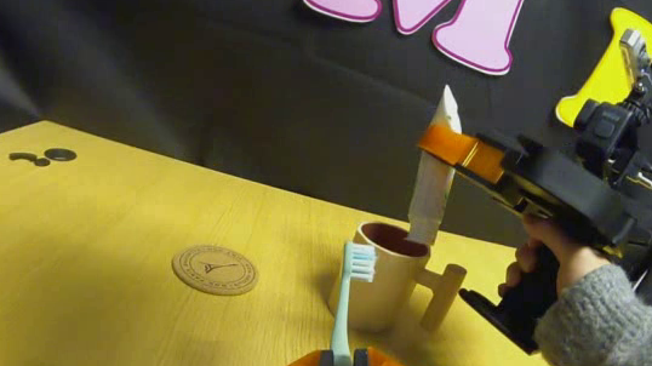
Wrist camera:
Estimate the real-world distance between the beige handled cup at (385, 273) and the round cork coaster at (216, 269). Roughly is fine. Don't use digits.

seventeen centimetres

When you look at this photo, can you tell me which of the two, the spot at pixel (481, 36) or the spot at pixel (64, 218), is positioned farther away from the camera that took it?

the spot at pixel (481, 36)

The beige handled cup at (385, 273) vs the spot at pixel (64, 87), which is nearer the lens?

the beige handled cup at (385, 273)

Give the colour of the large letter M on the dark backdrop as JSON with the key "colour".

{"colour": "pink"}

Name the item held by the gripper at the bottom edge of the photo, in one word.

toothbrush

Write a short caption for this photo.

Two grippers working around a mug

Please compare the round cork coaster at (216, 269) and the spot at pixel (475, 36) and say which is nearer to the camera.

the round cork coaster at (216, 269)

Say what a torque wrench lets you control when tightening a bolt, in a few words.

How much torque is applied

